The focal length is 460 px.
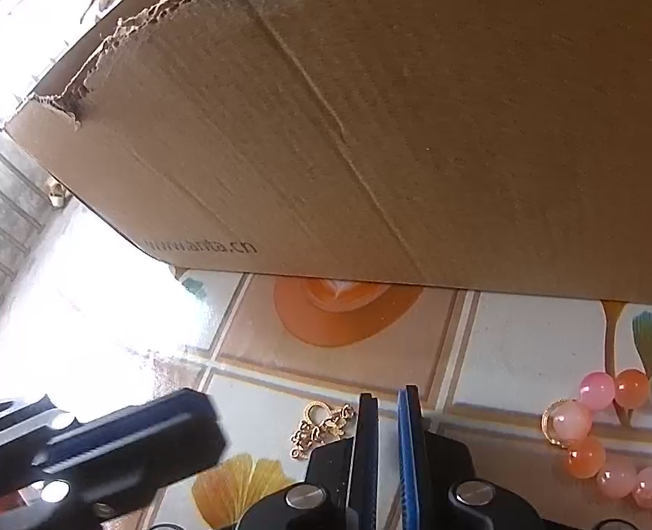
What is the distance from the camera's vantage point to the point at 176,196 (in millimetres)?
153

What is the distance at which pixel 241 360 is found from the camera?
0.170 meters

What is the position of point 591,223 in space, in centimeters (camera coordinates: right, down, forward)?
(5.7, -1.0, 8.8)

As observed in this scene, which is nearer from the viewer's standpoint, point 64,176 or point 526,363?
point 526,363

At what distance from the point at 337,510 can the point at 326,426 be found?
6.0cm

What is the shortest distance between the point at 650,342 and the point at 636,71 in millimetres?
78

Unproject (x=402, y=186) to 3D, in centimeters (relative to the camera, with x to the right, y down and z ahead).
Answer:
(1.7, -1.8, 10.5)

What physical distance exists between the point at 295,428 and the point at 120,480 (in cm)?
6.0

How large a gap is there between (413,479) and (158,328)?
162 millimetres

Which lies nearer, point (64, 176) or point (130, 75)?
point (130, 75)

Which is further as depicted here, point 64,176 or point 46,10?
point 46,10

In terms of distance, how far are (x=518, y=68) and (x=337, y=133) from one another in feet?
0.140

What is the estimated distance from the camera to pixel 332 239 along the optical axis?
14.0cm

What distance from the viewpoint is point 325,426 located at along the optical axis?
0.136m

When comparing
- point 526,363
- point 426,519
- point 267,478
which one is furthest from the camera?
point 267,478

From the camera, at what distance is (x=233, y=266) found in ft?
0.638

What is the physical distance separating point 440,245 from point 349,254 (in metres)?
0.034

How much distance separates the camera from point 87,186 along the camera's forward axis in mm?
176

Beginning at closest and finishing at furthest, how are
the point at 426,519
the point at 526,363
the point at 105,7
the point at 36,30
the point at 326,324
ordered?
the point at 426,519 → the point at 526,363 → the point at 326,324 → the point at 105,7 → the point at 36,30

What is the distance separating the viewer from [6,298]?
1929 millimetres

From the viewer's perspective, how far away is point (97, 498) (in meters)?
0.096

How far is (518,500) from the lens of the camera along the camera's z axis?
0.069 metres

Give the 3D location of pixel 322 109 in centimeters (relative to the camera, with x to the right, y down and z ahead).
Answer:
(-0.1, -3.2, 9.1)
